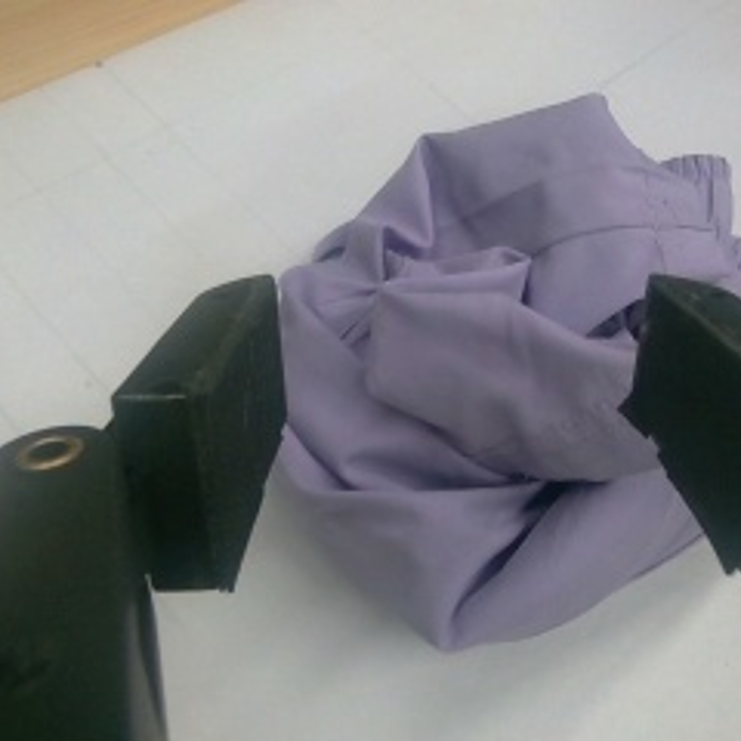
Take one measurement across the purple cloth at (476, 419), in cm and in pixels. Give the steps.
Physical size ~ 17.1 cm
Edge pixels: (337, 559), (728, 168)
Apparent size = sqrt((728 - 337)**2 + (559 - 168)**2) = 553 px
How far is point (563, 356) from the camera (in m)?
0.15
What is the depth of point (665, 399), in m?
0.10
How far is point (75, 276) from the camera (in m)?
0.26
